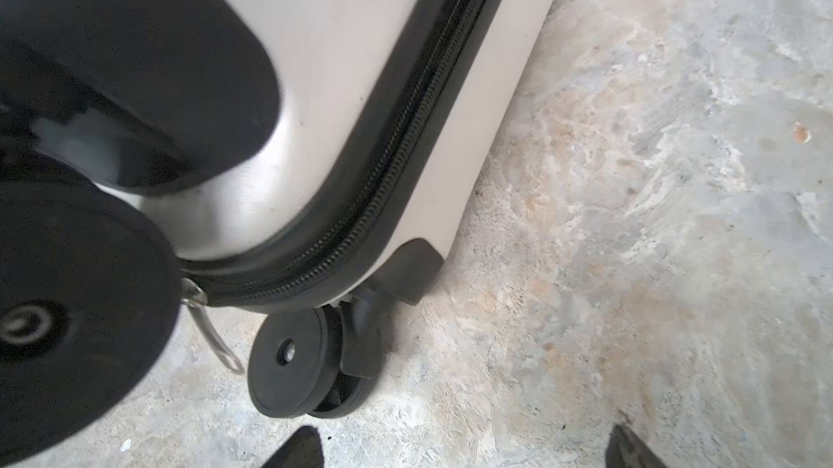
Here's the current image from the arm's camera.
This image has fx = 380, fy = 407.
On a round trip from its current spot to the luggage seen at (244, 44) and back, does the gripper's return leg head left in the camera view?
No.
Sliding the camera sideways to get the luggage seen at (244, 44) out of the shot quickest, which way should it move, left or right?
Right.
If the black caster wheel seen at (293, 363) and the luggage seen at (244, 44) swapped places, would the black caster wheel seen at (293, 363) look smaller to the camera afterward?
No.
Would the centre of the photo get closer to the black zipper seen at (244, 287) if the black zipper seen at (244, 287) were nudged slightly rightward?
Yes.
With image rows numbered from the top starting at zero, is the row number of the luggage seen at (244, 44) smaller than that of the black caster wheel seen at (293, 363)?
Yes.
